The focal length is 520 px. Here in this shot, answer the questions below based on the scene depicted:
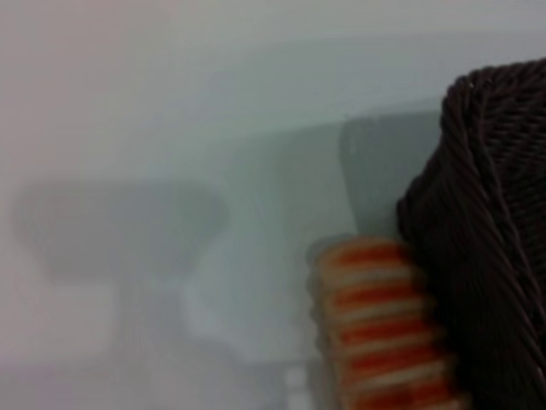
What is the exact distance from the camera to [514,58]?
0.374m

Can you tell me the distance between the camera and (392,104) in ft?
1.085

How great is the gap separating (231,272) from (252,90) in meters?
0.112

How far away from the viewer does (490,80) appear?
9.14 inches

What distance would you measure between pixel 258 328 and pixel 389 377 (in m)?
0.065

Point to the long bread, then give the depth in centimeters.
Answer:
[384, 334], 24.6 centimeters

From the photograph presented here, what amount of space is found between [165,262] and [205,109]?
0.093 m

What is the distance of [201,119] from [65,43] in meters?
0.085

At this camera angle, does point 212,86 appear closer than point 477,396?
No

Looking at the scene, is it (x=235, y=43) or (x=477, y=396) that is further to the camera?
(x=235, y=43)

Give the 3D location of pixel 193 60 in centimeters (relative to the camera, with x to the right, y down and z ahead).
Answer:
(-4.3, -8.6, 30.7)

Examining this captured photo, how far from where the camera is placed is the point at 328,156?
12.01 inches

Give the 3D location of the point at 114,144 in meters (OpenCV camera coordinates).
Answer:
(-0.080, -0.033, 0.276)

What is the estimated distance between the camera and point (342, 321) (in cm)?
24.8

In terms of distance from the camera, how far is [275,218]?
282 millimetres

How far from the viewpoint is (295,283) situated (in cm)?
27.1

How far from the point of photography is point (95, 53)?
293 mm
